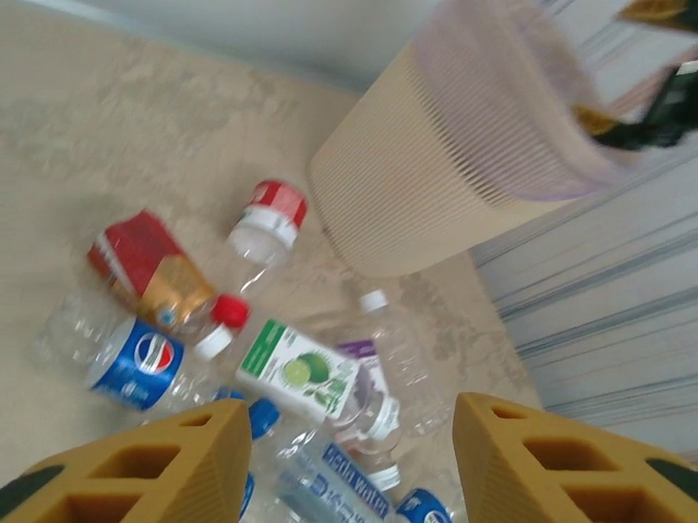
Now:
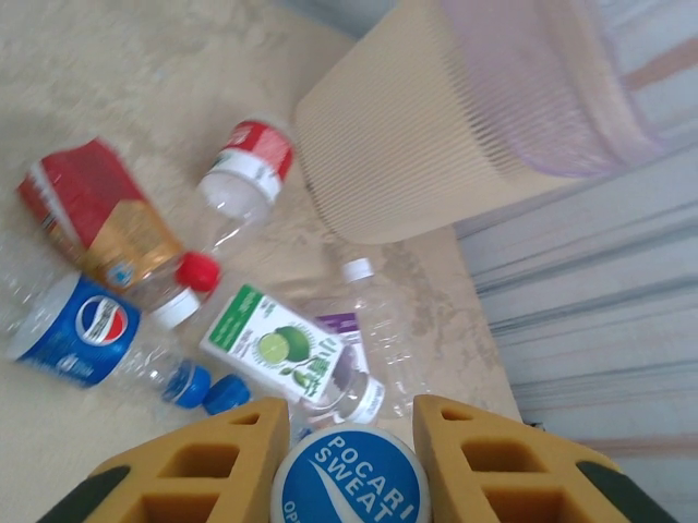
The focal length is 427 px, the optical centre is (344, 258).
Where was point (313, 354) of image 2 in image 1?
[332, 376]
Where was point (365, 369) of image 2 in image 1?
[384, 390]
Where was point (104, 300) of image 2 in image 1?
[155, 336]
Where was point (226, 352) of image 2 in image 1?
[256, 377]
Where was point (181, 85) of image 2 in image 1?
[210, 156]
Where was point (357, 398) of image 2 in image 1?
[373, 414]
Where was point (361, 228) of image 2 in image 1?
[375, 263]
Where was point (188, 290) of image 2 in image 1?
[222, 326]
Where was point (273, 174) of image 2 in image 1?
[289, 224]
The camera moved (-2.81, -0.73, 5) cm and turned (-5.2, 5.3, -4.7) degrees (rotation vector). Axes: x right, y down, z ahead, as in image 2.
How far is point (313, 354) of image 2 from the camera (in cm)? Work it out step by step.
In image 1: (332, 376)
Lens distortion: small
Without the rotation = (332, 376) rotated by (5.2, -5.3, 4.7) degrees = (285, 333)
Parallax in x = 285 − 313 = -28 px
Pixels from centre = 285 − 344 = -59 px
Depth = (focal length × move right − pixels from centre × move ahead) ÷ parallax = (427 × (-2.81) − (-59) × 5) ÷ (-28) = (-1199.87 − (-295)) ÷ (-28) = -904.87 ÷ (-28) = 32.3 cm
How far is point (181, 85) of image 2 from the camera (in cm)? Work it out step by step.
In image 1: (210, 156)
Lens distortion: small
Without the rotation = (210, 156) rotated by (5.2, -5.3, 4.7) degrees = (172, 97)
Parallax in y = 97 − 85 = 12 px
Pixels from centre = 97 − 258 = -161 px
Depth = (focal length × move down − pixels from centre × move ahead) ÷ parallax = (427 × (-0.73) − (-161) × 5) ÷ 12 = (-311.71 − (-805)) ÷ 12 = 493.29 ÷ 12 = 41.1 cm
